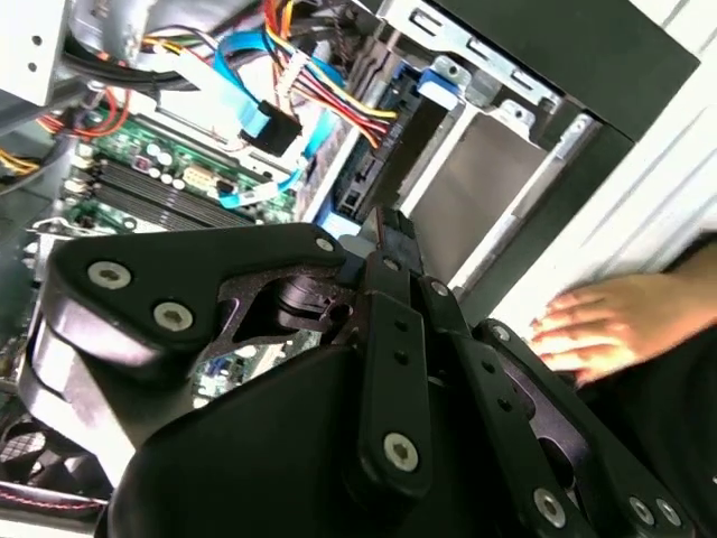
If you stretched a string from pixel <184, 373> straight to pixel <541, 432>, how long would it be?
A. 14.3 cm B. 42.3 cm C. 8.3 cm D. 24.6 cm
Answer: C
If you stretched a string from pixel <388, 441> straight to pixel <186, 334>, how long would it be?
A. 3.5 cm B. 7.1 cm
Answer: A
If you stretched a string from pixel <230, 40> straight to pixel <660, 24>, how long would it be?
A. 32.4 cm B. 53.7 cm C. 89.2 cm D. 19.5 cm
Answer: A
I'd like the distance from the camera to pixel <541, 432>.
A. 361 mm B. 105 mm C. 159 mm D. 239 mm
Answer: B
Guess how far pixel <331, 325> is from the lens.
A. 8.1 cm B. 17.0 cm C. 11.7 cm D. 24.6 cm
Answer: C
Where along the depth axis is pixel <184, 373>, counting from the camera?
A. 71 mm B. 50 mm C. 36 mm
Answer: A
